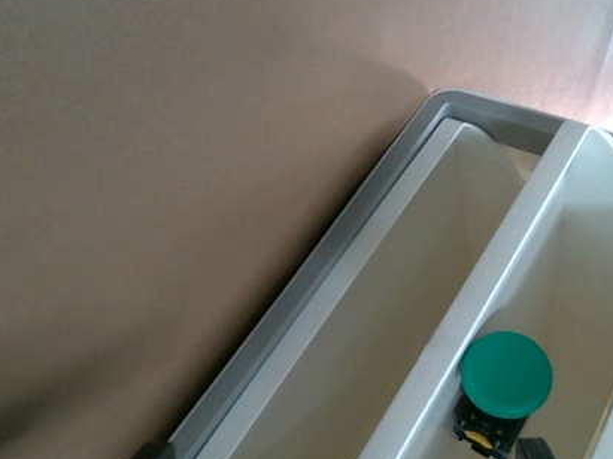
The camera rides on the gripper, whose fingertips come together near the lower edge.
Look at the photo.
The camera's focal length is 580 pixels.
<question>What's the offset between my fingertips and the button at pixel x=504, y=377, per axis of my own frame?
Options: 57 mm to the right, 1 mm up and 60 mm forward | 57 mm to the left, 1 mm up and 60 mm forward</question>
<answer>57 mm to the right, 1 mm up and 60 mm forward</answer>
